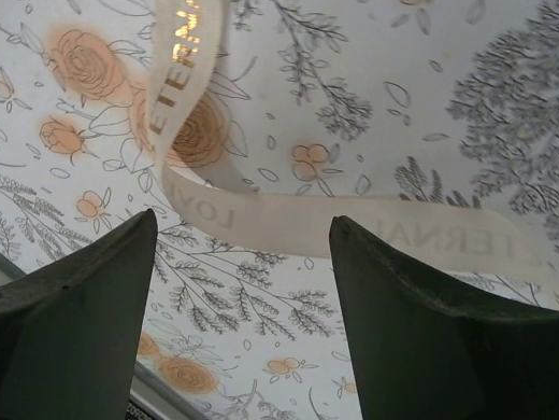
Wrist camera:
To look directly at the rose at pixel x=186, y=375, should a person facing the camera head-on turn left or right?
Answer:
right
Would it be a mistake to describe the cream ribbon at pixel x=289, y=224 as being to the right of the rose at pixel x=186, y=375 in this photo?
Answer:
no
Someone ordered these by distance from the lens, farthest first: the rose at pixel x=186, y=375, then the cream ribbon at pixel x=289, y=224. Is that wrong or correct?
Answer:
correct
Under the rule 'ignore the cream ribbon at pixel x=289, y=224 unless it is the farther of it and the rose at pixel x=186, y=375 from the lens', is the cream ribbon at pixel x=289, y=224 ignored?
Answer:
yes
